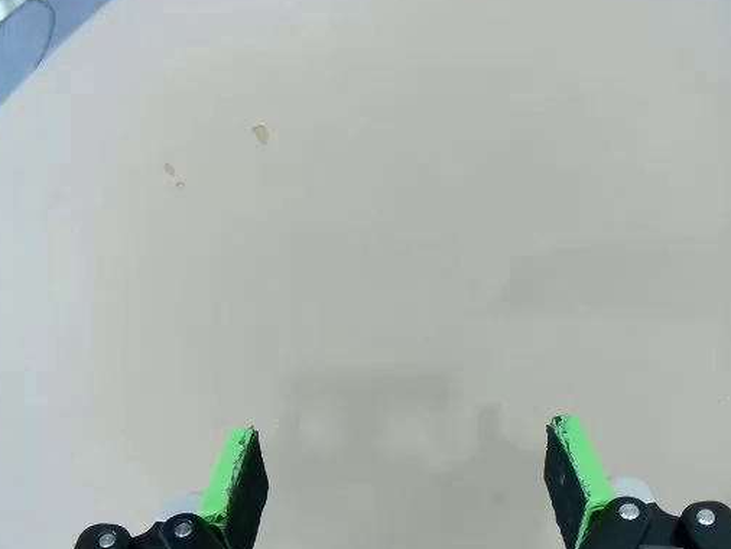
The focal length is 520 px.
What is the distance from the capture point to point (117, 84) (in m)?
0.308

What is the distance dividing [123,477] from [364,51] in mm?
277

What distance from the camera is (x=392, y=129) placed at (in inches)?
10.41

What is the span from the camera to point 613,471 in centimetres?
21.6

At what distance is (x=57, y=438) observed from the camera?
0.277 m

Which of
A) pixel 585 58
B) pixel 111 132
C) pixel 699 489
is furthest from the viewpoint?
pixel 111 132

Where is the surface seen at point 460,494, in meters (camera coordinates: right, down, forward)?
(0.044, 0.105, 0.231)

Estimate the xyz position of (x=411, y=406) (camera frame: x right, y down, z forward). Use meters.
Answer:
(0.021, 0.062, 0.241)

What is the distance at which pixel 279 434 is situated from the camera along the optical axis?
0.251 metres

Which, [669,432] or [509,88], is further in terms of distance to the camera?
[509,88]

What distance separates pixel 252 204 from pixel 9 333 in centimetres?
19.7

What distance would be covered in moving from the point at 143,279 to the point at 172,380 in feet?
0.196

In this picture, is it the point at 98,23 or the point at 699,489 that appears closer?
the point at 699,489

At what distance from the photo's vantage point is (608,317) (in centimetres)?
23.0

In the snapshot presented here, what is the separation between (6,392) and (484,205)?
32.4cm

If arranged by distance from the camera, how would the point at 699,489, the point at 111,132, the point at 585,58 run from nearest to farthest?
1. the point at 699,489
2. the point at 585,58
3. the point at 111,132

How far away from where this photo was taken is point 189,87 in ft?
0.964

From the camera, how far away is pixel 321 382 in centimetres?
25.1

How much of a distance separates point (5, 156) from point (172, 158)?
0.165 metres

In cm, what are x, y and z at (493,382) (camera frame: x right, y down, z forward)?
(6.0, 5.0, 23.6)

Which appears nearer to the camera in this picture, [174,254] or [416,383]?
[416,383]

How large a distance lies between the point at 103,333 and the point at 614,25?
0.343 meters

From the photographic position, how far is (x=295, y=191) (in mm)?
269
